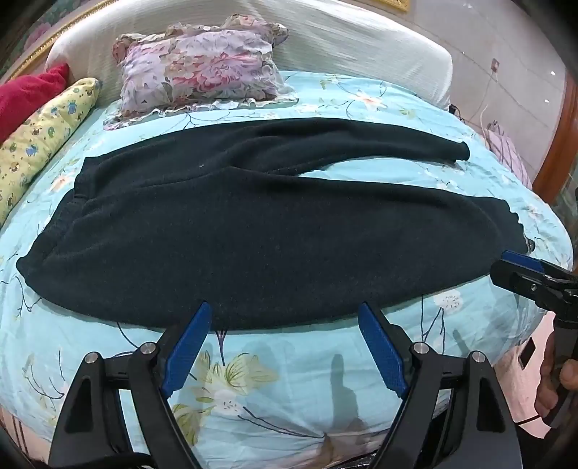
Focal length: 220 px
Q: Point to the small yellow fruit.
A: I can't answer that: there isn't a small yellow fruit in the photo.
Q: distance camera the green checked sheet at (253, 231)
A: This image doesn't seem to have a green checked sheet in it.
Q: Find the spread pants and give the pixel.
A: (231, 224)
